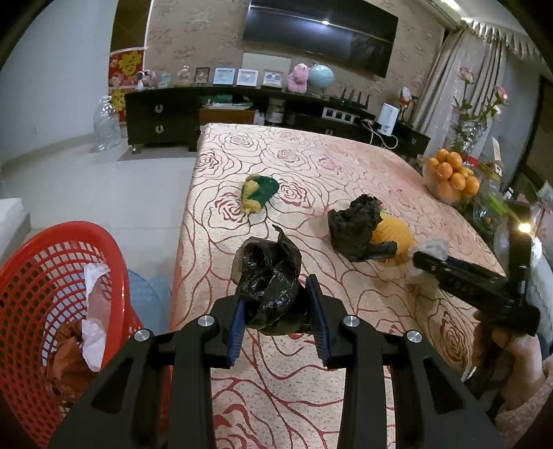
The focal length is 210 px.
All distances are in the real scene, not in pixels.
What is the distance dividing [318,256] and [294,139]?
1.336 ft

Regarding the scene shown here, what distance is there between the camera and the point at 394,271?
0.792ft

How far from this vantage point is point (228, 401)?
11.4 cm

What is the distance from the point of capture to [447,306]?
0.21 metres

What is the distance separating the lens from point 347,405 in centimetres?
4.5

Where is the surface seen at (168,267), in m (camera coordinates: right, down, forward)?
(-0.360, 0.124, 0.642)

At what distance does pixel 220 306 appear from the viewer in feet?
0.29

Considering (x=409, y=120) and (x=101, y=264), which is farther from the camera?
(x=409, y=120)

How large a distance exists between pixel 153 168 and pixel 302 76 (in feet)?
3.51

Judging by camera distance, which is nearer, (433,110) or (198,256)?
(198,256)

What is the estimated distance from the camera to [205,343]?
0.220ft

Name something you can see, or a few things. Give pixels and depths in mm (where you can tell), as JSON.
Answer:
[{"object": "rose-patterned cloth", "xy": [311, 162], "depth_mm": 436}, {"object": "red mesh basket", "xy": [41, 276]}, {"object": "crumpled black plastic bag", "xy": [268, 276], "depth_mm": 103}, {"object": "dark sideboard", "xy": [162, 119], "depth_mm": 1064}, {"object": "plastic water jug", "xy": [107, 126]}]

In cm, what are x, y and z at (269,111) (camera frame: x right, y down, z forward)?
(-5.1, -84.8, 135.8)

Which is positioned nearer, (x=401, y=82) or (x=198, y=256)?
(x=198, y=256)

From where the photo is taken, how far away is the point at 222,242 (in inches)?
8.94

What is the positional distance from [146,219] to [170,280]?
1.104 feet

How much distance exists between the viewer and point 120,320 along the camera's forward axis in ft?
0.25

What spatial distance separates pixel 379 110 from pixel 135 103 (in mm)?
2039
